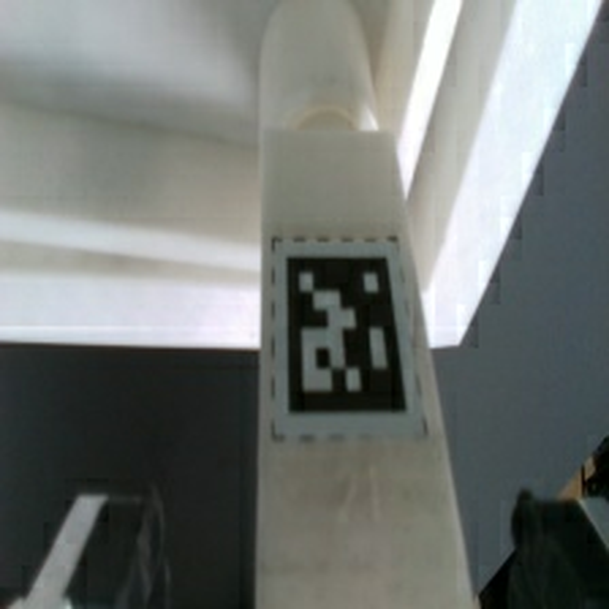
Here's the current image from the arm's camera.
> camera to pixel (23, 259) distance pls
125 mm
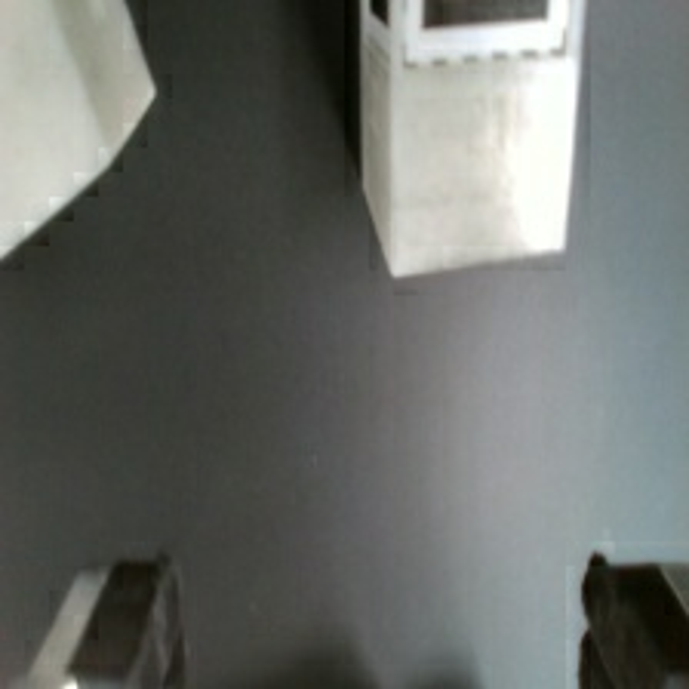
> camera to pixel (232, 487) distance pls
121 mm
